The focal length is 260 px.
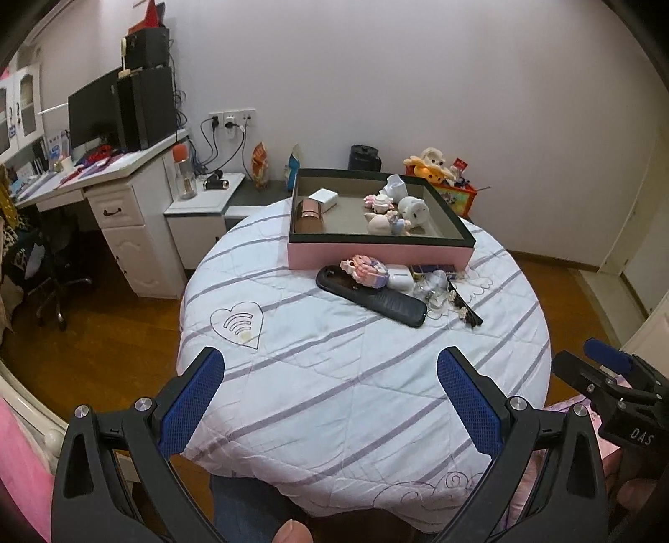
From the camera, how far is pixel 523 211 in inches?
53.63

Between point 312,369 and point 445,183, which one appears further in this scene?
point 445,183

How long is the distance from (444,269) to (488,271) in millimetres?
104

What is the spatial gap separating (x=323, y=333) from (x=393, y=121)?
1172 mm

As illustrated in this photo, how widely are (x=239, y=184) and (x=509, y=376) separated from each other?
1.28 meters

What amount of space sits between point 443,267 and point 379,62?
42.35 inches

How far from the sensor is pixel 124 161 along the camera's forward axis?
2.300ft

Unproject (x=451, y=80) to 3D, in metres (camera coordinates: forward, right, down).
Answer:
(0.877, 0.597, -0.945)

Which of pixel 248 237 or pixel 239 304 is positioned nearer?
pixel 239 304

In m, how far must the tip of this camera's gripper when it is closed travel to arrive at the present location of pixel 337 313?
0.18

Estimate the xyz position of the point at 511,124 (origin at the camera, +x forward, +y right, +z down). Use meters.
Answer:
(0.975, 1.022, -0.839)

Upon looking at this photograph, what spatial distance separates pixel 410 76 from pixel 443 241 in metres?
1.06

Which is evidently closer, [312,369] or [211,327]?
[312,369]

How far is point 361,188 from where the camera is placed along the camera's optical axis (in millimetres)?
521

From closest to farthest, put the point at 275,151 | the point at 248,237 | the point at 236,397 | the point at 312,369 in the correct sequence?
the point at 236,397
the point at 312,369
the point at 248,237
the point at 275,151

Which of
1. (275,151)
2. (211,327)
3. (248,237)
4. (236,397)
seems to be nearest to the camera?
(236,397)

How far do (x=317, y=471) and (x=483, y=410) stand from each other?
0.18m

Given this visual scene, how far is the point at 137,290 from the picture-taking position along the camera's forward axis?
1111mm

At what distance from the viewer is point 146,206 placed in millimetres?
832

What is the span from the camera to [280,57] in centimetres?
84.4

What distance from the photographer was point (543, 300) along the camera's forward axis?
1.34 meters

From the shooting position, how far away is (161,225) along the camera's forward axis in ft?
3.19

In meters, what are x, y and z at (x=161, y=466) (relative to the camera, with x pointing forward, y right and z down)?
(0.040, -0.041, 0.047)

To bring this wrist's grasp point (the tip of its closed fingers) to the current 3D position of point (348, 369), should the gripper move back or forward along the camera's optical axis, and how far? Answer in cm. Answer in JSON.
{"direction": "forward", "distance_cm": 12.7}

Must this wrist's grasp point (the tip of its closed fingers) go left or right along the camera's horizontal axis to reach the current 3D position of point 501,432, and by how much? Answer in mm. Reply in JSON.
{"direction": "right", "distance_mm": 53}

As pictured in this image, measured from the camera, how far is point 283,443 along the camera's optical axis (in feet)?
0.65

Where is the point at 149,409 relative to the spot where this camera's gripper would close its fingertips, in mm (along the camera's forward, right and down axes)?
(-71, -57, 9)
